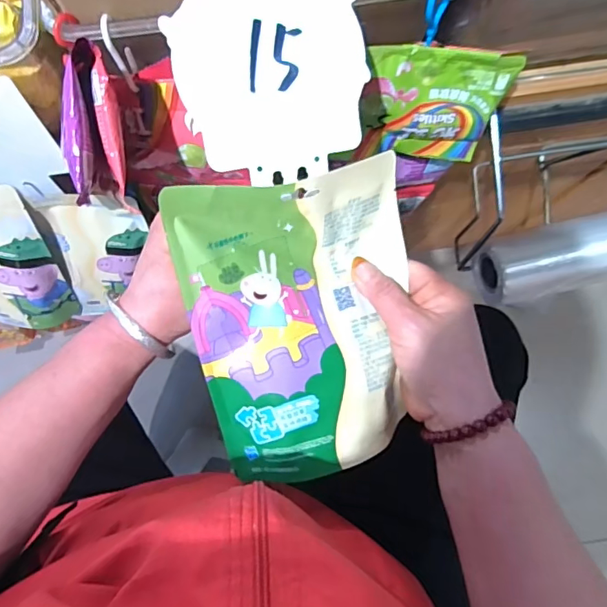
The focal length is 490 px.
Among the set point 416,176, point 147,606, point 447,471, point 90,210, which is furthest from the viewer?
point 416,176

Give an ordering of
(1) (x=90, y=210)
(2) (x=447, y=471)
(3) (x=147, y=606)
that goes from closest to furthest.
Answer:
(3) (x=147, y=606), (2) (x=447, y=471), (1) (x=90, y=210)

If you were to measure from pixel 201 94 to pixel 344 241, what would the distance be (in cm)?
13.6

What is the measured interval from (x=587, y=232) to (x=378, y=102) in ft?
0.906

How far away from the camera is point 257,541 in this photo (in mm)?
226

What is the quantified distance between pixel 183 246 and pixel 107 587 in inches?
7.20

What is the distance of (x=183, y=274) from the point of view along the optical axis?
0.296 meters

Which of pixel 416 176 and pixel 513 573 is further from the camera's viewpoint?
pixel 416 176

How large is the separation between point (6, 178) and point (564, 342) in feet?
3.404

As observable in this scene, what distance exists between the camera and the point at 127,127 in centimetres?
37.8

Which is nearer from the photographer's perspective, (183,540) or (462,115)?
(183,540)

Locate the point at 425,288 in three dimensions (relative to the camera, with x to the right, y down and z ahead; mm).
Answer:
(84, -11, 344)

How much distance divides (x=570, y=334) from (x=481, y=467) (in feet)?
2.828

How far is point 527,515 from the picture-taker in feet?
0.977

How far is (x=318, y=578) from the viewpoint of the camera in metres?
0.214

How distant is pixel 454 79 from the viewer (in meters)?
0.392

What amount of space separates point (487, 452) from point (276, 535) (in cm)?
14.2

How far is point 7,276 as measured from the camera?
48.8 cm

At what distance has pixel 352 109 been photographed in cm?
30.5

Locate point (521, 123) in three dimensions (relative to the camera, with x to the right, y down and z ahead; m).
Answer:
(0.212, -0.177, 0.485)

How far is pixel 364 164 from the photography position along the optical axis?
1.059 ft

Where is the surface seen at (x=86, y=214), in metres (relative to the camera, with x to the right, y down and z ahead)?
(-0.217, -0.090, 0.470)

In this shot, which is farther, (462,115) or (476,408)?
(462,115)
